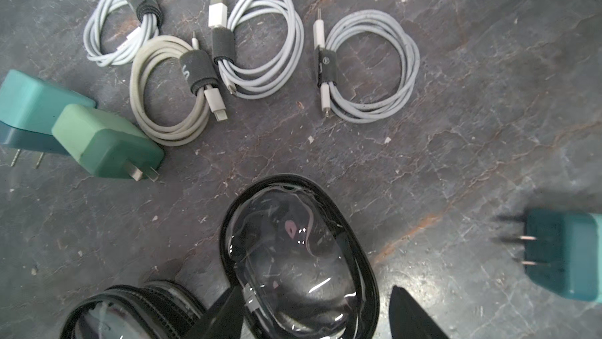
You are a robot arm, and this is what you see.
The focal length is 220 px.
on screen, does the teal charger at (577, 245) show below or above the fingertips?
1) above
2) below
1)
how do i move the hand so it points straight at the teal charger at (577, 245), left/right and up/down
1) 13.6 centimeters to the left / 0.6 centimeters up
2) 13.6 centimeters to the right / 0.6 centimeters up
2)
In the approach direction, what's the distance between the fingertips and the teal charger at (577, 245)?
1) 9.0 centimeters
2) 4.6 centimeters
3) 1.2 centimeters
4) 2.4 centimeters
4)
